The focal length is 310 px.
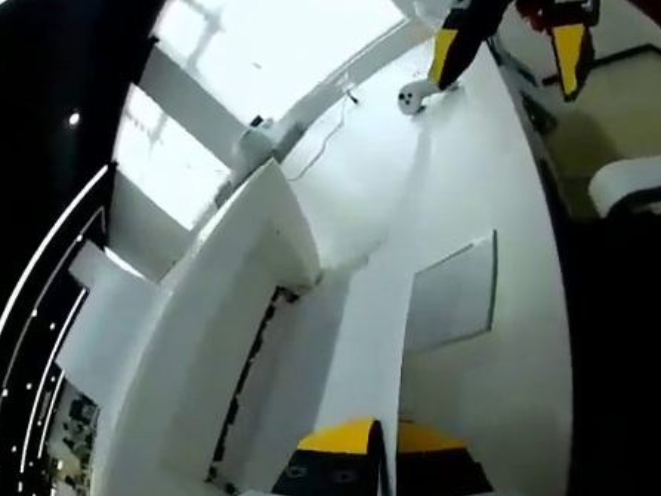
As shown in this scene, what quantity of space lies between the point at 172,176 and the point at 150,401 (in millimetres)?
4038

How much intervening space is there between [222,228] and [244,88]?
2756 millimetres

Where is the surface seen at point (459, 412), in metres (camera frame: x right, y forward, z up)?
(0.072, 0.150, -0.094)

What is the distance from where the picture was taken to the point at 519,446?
11.0 centimetres

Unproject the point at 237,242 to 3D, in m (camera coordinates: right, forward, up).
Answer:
(-0.079, 0.255, 0.006)

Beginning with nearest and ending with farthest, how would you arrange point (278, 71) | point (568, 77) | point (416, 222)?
point (568, 77), point (416, 222), point (278, 71)

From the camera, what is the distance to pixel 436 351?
19.2 cm

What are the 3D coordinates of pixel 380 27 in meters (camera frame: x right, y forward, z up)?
(0.296, 1.828, 1.607)

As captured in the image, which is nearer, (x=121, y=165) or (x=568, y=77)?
(x=568, y=77)

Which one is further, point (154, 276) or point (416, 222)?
point (154, 276)

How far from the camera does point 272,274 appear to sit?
35.1 centimetres

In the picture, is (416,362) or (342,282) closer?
(416,362)

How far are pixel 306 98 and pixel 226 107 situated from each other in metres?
0.845

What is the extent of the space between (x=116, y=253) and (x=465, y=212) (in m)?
7.345

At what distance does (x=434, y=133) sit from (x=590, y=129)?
4.563 feet

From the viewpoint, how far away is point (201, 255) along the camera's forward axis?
22.8cm

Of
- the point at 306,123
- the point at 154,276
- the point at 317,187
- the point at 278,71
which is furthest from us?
the point at 154,276

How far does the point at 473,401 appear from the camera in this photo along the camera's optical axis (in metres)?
0.148

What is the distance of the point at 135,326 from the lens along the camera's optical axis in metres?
0.408

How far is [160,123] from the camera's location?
3.007 metres

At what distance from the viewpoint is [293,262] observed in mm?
341

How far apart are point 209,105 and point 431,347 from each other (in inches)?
127.05

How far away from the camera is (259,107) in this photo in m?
2.612
